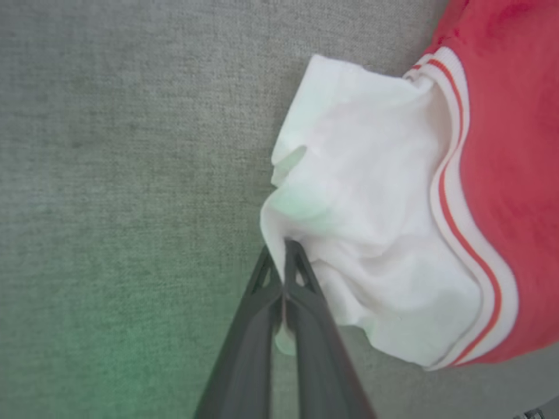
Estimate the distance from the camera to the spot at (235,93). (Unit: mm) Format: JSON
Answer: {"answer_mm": 109}
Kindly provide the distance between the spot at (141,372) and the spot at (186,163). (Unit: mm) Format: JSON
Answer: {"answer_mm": 79}
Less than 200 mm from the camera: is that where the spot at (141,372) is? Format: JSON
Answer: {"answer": true}
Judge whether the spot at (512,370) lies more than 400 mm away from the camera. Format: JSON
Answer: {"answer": false}
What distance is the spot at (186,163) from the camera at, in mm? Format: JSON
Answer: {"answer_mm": 105}
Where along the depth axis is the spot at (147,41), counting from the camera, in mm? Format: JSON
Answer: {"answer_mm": 102}
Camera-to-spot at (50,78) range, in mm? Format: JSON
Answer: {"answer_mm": 95}
